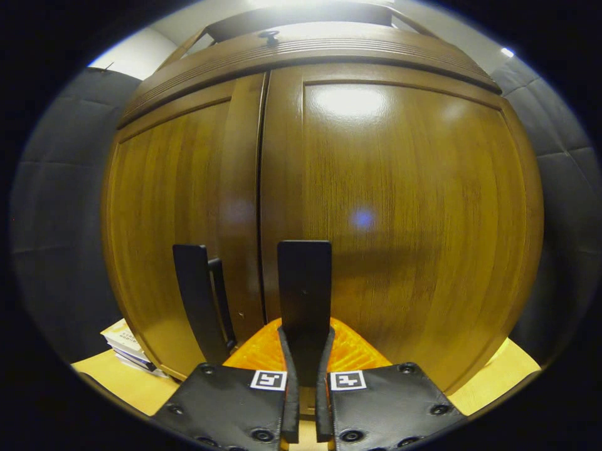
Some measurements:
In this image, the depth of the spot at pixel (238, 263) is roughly 0.149 metres.
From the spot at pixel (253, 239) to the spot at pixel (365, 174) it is 0.097 metres.
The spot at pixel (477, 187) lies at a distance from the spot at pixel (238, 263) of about 0.204 metres.
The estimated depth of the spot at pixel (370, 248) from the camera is 0.134 metres.
